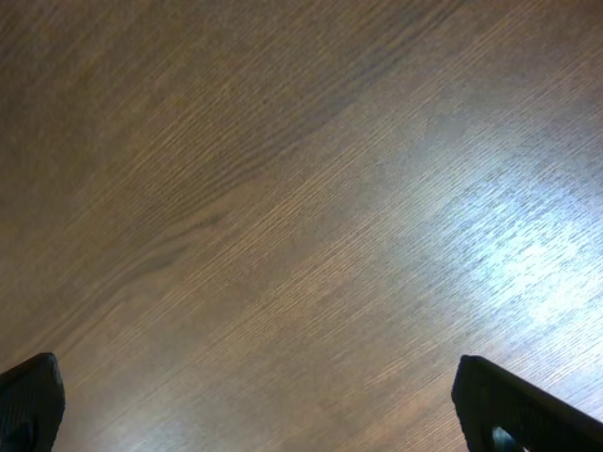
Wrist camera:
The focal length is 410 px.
Looking at this photo, what's the depth of the spot at (256, 166)?
A) 56.5 cm
B) 28.3 cm
C) 112.9 cm
D) 14.2 cm
B
Would you say the spot at (278, 192) sits under 12 cm away from the camera?
A) Yes
B) No
B
In this picture, how far from the camera is the spot at (371, 25)?
A) 37.4 cm
B) 53.0 cm
C) 18.6 cm
D) 26.4 cm
D
Is the spot at (195, 44) in front of the spot at (30, 335), as seen from the camera?
A) Yes
B) No
A
For this image, is the spot at (256, 217) less than 50 cm away from the camera?
A) No
B) Yes
B
